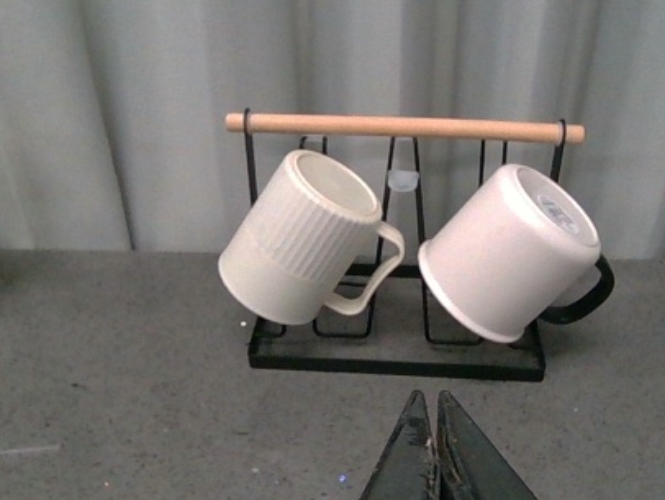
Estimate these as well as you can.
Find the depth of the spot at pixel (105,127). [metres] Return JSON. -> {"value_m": 0.60}
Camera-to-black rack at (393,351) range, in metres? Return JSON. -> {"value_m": 0.51}
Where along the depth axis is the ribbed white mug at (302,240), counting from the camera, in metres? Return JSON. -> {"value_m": 0.42}
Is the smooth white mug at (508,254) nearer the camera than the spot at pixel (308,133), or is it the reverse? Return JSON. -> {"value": "smooth white mug at (508,254)"}
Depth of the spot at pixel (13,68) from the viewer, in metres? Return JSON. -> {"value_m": 0.54}
